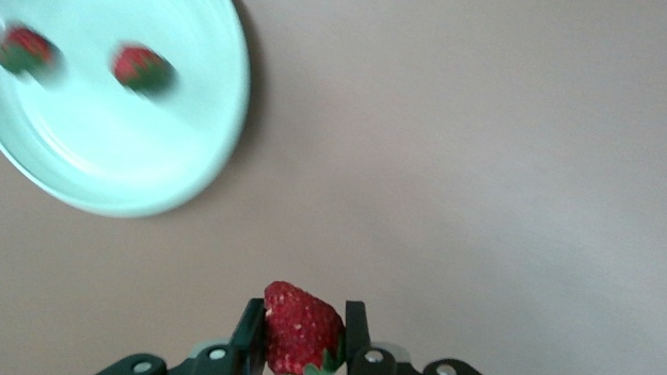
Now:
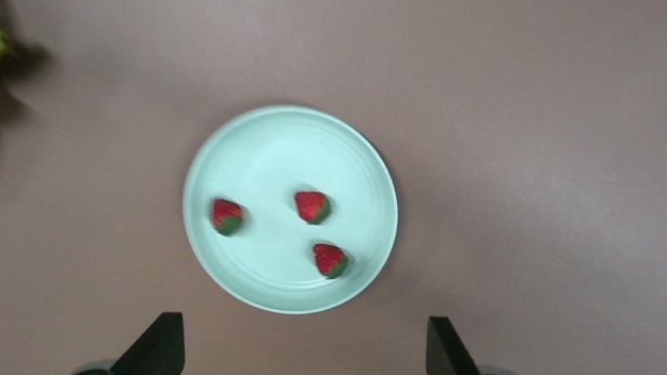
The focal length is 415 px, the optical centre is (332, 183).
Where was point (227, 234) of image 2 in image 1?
[19, 75]
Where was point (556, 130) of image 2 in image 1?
[498, 56]
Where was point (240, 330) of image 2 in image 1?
[33, 217]
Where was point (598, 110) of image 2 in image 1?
[563, 43]
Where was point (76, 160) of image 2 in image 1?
out of view
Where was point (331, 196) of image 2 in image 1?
[175, 66]
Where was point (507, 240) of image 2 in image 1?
[394, 193]
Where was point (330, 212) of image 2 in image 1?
[166, 86]
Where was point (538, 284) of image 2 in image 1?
[419, 265]
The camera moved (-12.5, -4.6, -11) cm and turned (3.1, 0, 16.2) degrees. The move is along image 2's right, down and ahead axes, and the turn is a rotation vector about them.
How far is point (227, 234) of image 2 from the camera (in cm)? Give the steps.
Same point in image 1: (19, 75)
Lens distortion: small
With the camera's turn undone = (19, 75) rotated by (-3.1, 0, -16.2) degrees = (7, 189)
Parallax in x = 7 − 227 = -220 px
Pixels from centre = 7 − 332 = -325 px
Depth = (focal length × move right − pixels from centre × move ahead) ÷ parallax = (415 × (-12.5) − (-325) × (-11)) ÷ (-220) = (-5187.5 − 3575) ÷ (-220) = -8762.5 ÷ (-220) = 39.8 cm
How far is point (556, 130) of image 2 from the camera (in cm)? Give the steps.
Same point in image 1: (498, 56)
Lens distortion: small
With the camera's turn undone = (498, 56) rotated by (-3.1, 0, -16.2) degrees = (457, 40)
Parallax in x = 457 − 556 = -99 px
Pixels from centre = 457 − 332 = 125 px
Depth = (focal length × move right − pixels from centre × move ahead) ÷ parallax = (415 × (-12.5) − 125 × (-11)) ÷ (-99) = (-5187.5 − (-1375)) ÷ (-99) = -3812.5 ÷ (-99) = 38.5 cm
